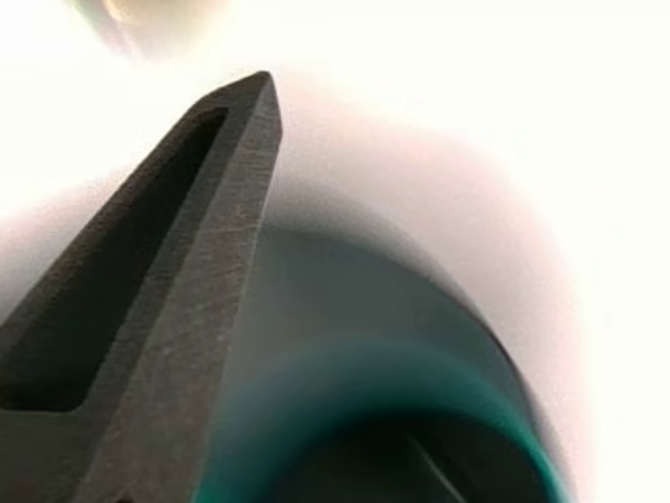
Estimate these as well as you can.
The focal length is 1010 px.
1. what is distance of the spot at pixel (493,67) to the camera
roughly 458 millimeters
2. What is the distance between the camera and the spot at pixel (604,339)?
roughly 424 millimeters
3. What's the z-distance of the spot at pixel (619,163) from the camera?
roughly 460 millimeters
